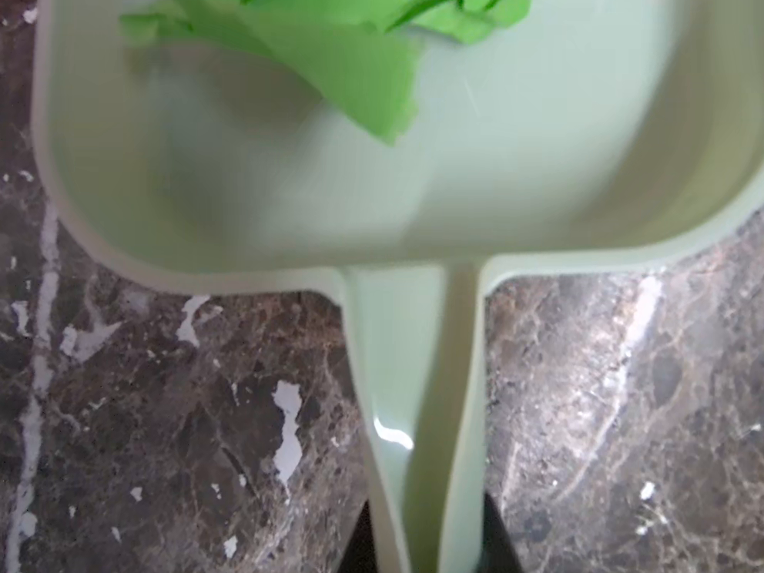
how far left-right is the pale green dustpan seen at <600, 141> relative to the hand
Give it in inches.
Right 1.4 inches.

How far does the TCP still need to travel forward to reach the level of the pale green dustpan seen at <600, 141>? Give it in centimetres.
4.0 centimetres.

